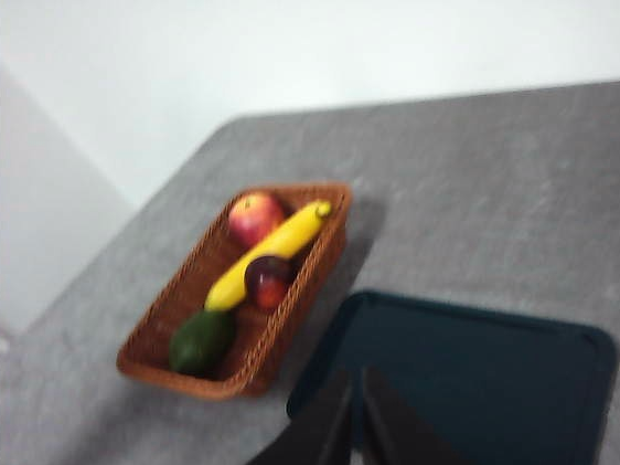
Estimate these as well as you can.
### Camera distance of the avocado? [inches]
I'd say 20.3 inches.

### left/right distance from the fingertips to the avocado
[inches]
6.1 inches left or so.

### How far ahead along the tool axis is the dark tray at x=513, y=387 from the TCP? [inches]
9.7 inches in the pointing direction.

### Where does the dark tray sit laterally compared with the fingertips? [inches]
Close to 5.2 inches right.

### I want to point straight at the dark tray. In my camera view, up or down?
Move the hand down.

